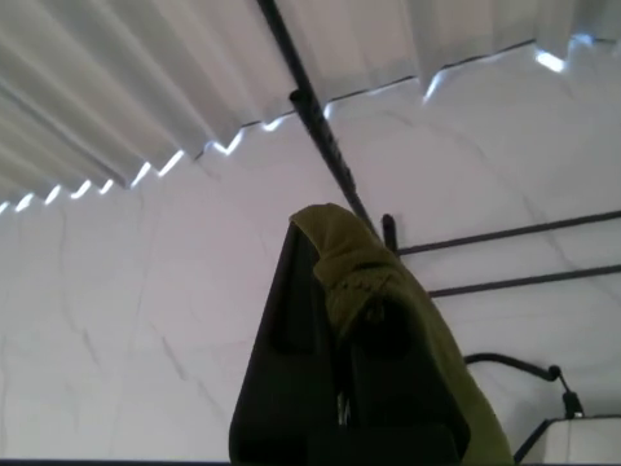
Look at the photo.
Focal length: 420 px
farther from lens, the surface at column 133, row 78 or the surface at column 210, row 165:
the surface at column 210, row 165
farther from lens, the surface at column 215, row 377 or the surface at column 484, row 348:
the surface at column 215, row 377
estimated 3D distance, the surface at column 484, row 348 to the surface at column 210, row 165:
1.20 meters
